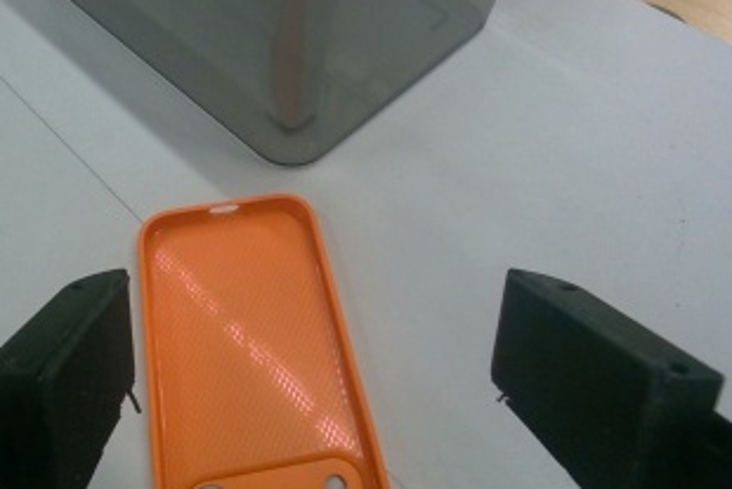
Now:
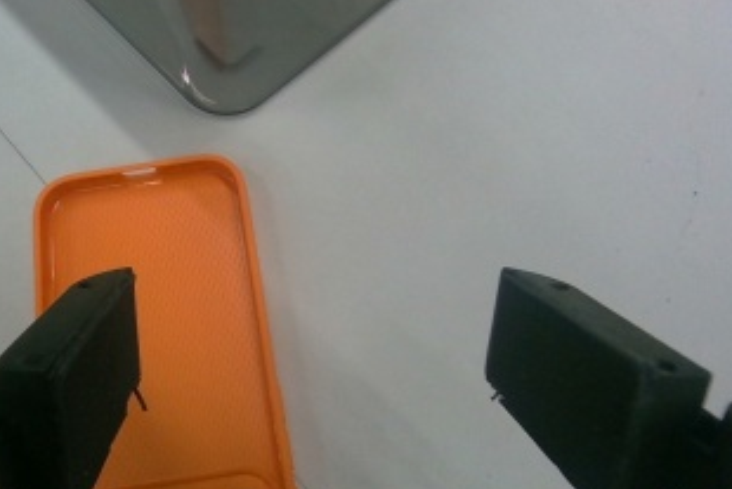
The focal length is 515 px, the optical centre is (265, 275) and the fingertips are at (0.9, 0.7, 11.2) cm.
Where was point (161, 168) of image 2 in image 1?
[243, 206]
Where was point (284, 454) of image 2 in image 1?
[369, 436]
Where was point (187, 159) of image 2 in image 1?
[265, 197]
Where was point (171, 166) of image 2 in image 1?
[251, 204]
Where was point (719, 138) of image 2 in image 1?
[693, 179]
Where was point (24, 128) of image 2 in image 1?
[122, 179]
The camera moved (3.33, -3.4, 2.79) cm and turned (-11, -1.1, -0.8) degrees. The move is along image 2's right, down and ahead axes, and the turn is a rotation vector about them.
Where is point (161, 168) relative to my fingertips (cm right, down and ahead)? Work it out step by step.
Match in image 1: (243, 206)
Lens distortion: small
Corrected for the turn = (243, 206) rotated by (11, 1.1, 0.8) degrees = (254, 101)
Parallax in x = 254 − 161 = 93 px
Pixels from centre = 254 − 265 = -11 px
Depth = (focal length × move right − pixels from centre × move ahead) / parallax = (515 × 3.33 − (-11) × 2.79) / 93 = (1714.95 − (-30.69)) / 93 = 1745.64 / 93 = 18.8 cm
Right of the camera = (x − centre x) × depth / focal length = (161 − 265) × 18.8 / 515 = -3.8 cm
Down from the camera = (y − centre y) × depth / focal length = (168 − 275) × 18.8 / 515 = -3.9 cm
From the fingertips = (right, down, depth) − fingertips = (-3.8, -3.9, 18.8) − (0.9, 0.7, 11.2) = (-4.7, -4.6, 7.6) cm
Would the fingertips close on that exact spot? no
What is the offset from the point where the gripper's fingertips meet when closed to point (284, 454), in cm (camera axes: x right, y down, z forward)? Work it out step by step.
Match in image 1: (369, 436)
Lens distortion: small
Corrected for the turn = (369, 436) rotated by (11, 1.1, 0.8) degrees = (373, 334)
Parallax in y = 334 − 454 = -120 px
Pixels from centre = 334 − 275 = 59 px
Depth = (focal length × move down − pixels from centre × move ahead) / parallax = (515 × (-3.4) − 59 × 2.79) / (-120) = (-1751 − 164.61) / (-120) = -1915.61 / (-120) = 16.0 cm
Right of the camera = (x − centre x) × depth / focal length = (284 − 265) × 16.0 / 515 = 0.6 cm
Down from the camera = (y − centre y) × depth / focal length = (454 − 275) × 16.0 / 515 = 5.6 cm
From the fingertips = (right, down, depth) − fingertips = (0.6, 5.6, 16.0) − (0.9, 0.7, 11.2) = (-0.3, 4.9, 4.8) cm
Would the fingertips close on that exact spot? no
